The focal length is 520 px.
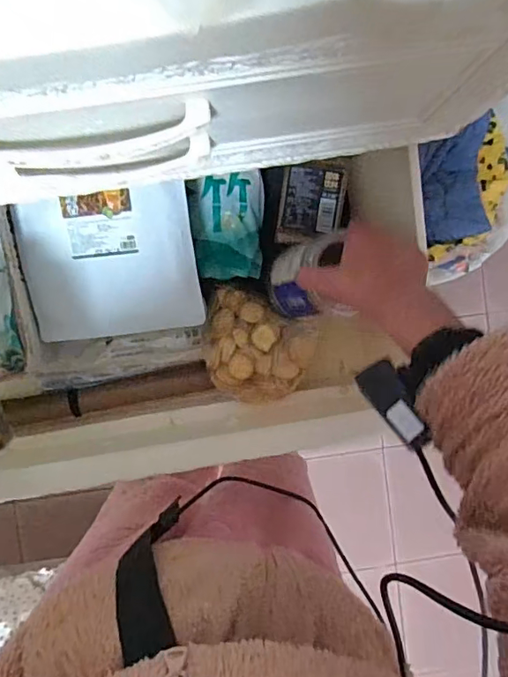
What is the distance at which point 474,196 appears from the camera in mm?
1090

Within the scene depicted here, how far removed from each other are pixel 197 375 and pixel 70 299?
18.1 centimetres

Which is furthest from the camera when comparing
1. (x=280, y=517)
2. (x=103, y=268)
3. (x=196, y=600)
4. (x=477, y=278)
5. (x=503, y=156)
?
(x=477, y=278)

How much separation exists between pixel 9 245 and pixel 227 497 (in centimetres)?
34.5

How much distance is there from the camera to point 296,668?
249mm

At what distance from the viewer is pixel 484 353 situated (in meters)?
0.32

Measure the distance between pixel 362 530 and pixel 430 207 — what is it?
0.80 metres

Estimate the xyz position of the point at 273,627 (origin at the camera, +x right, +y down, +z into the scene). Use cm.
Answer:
(1.3, 19.0, 33.9)

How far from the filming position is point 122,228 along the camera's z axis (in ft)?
1.67

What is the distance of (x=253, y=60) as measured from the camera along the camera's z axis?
0.26 meters

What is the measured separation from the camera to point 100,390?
60.9 cm

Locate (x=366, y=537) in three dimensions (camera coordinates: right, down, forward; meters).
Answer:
(0.285, 0.504, 1.306)

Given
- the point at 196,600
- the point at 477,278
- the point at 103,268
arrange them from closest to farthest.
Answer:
1. the point at 196,600
2. the point at 103,268
3. the point at 477,278

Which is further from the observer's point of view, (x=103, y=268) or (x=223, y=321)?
(x=223, y=321)

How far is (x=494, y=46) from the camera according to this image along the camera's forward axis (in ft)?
0.98

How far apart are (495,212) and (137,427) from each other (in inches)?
35.34

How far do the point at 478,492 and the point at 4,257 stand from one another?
0.45 metres

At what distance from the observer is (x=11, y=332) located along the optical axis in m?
0.51

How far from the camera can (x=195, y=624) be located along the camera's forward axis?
32.3 centimetres

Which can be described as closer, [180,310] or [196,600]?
[196,600]

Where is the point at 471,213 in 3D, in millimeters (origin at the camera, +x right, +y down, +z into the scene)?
(458, -263, 1090)

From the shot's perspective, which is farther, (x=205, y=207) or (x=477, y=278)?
(x=477, y=278)

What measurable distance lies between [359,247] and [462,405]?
0.615ft
